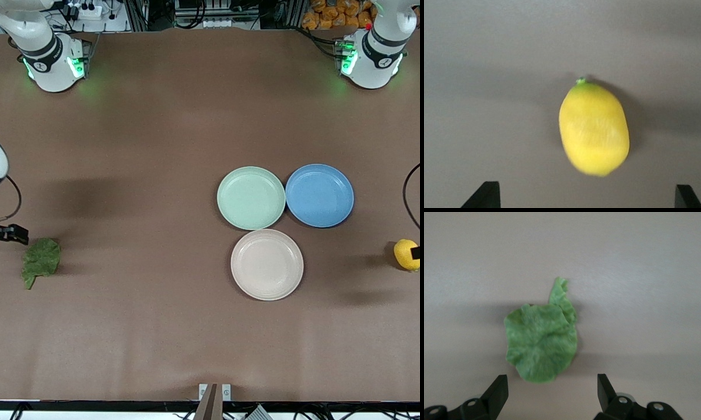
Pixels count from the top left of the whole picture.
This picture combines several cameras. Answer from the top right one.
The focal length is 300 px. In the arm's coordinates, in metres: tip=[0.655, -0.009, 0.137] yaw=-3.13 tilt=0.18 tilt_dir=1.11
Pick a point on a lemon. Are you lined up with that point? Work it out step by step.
Lemon: pixel (594, 129)
Spot straight below the gripper: (603, 130)
Error right in the picture: about -0.008 m
Error up in the picture: about 0.002 m
Picture right, in the arm's axes = (cos(yaw), sin(yaw)) = (cos(-3.13), sin(-3.13)) = (-1.000, -0.012)
Picture up, in the arm's axes = (-sin(yaw), cos(yaw)) = (0.012, -1.000)
Move = error right * picture right + error up * picture up = -0.008 * (-1.000, -0.012) + 0.002 * (0.012, -1.000) = (0.008, -0.002) m
Goal = tip + move = (0.655, -0.009) + (0.008, -0.002) = (0.663, -0.011) m
Length of the move = sqrt(0.008^2 + (-0.002)^2) = 0.008 m
Lined up (within 0.02 m)? 0.008 < 0.02, so yes
